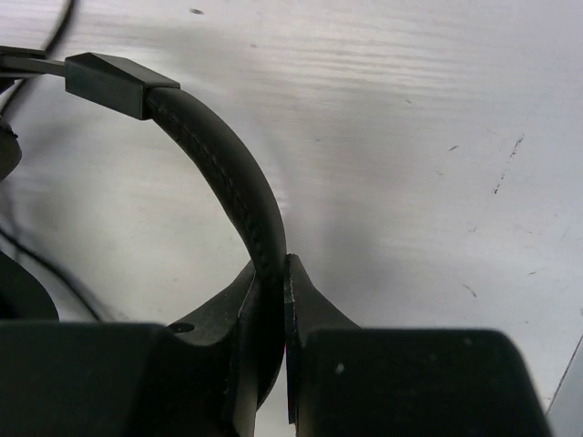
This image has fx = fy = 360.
Q: Say the depth of the spot at (399, 249).
A: 16.4 cm
Q: Depth check: which is nearer the camera, the spot at (83, 177) or the spot at (521, 247)?
A: The spot at (521, 247)
Q: I want to know how far the spot at (527, 108) is from the camera.
A: 13.9 cm
Q: Who's farther from the camera here, the spot at (207, 190) or the spot at (268, 225)?
A: The spot at (207, 190)
Q: Not the pixel distance, the real one: how far is the spot at (268, 225) from the spot at (83, 177)?
A: 12.6 cm
